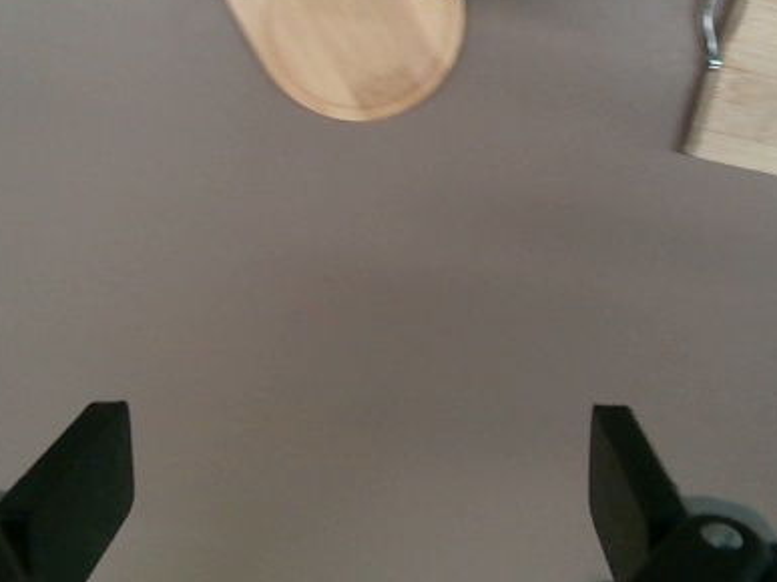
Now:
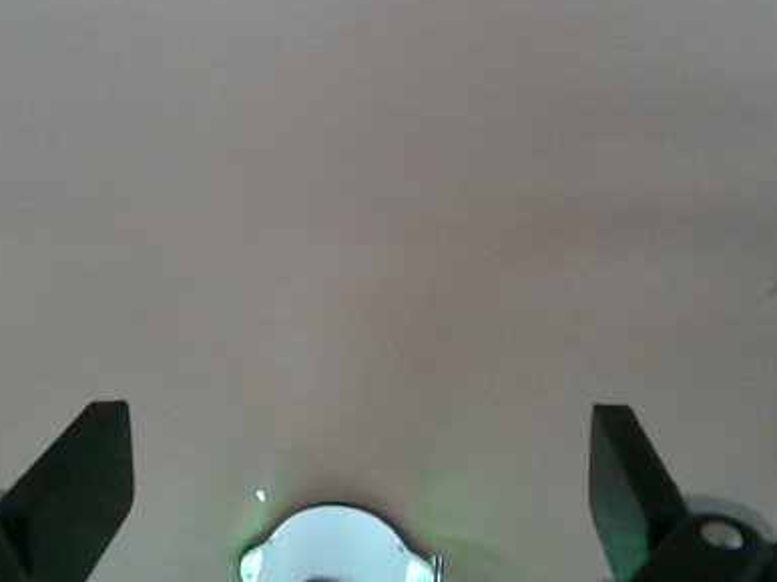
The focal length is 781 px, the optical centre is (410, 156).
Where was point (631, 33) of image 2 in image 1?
[469, 309]
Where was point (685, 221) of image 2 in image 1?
[502, 510]
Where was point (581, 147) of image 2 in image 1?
[398, 423]
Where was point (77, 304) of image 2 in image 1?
out of view
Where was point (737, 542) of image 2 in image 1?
on the gripper
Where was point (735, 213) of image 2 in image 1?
[556, 506]
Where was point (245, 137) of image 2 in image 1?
[0, 370]
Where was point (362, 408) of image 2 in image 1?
out of view
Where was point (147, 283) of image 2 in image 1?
out of view
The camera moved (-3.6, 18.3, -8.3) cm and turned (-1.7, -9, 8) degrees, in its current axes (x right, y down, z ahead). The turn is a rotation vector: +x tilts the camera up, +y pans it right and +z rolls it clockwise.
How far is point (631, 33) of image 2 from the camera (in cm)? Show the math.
Same point in image 1: (469, 309)
Lens distortion: small
Without the rotation = (469, 309) rotated by (1.7, 9, -8) degrees = (614, 270)
Shift in y = 270 - 33 = 237 px
Pixels from centre = 270 - 156 = 114 px
Depth = (focal length * move down - pixels from centre * move ahead) / shift = (781 * 18.3 - 114 * (-8.3)) / 237 = (14292.3 - (-946.2)) / 237 = 15238.5 / 237 = 64.3 cm
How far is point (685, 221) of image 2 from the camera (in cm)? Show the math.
Same point in image 1: (502, 510)
Lens distortion: small
Without the rotation = (502, 510) rotated by (1.7, 9, -8) degrees = (676, 470)
Shift in y = 470 - 221 = 249 px
Pixels from centre = 470 - 156 = 314 px
Depth = (focal length * move down - pixels from centre * move ahead) / shift = (781 * 18.3 - 314 * (-8.3)) / 249 = (14292.3 - (-2606.2)) / 249 = 16898.5 / 249 = 67.9 cm
